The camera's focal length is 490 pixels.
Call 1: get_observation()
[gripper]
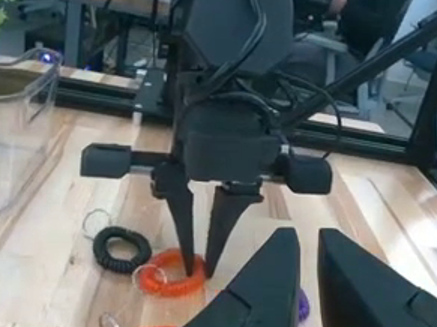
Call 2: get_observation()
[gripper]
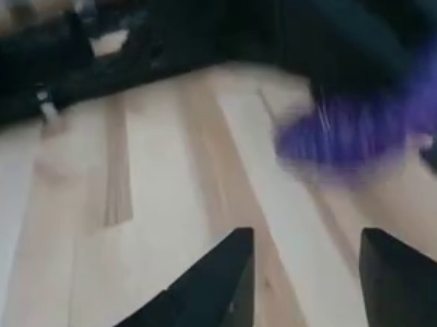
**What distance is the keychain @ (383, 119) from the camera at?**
About 9.1 centimeters.

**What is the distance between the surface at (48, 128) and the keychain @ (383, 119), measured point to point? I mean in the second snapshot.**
About 46.4 centimeters.

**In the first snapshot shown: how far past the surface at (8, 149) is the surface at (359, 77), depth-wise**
About 22.9 centimeters.

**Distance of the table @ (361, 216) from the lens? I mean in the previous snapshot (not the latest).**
About 52.8 centimeters.

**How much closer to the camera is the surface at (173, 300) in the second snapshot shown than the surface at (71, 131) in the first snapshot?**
52.7 centimeters.

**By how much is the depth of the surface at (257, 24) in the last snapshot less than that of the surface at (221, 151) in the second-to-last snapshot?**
18.2 centimeters.

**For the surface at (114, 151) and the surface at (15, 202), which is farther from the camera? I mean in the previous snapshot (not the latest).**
The surface at (15, 202).

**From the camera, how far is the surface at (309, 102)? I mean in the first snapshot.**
About 67.3 centimeters.

